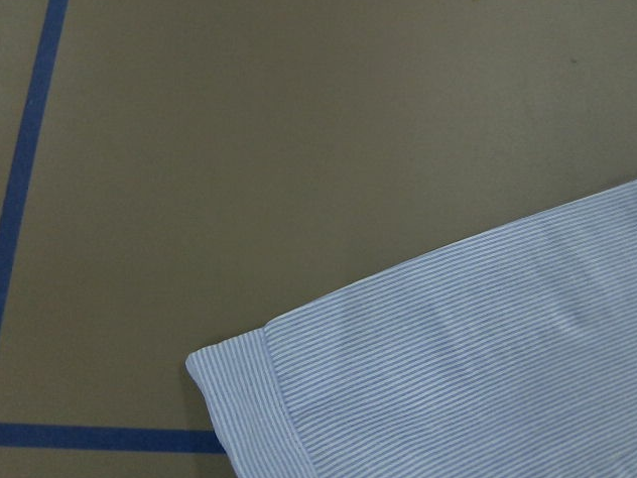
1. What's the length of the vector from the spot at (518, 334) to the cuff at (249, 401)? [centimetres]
roughly 14.5 centimetres
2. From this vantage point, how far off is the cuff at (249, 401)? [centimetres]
About 21.8 centimetres from the camera.
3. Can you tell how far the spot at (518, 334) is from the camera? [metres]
Looks like 0.250 metres.
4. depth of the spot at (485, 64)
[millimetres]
Around 291 millimetres.
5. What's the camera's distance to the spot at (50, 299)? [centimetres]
Around 22.0 centimetres.
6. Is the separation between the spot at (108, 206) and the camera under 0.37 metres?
yes
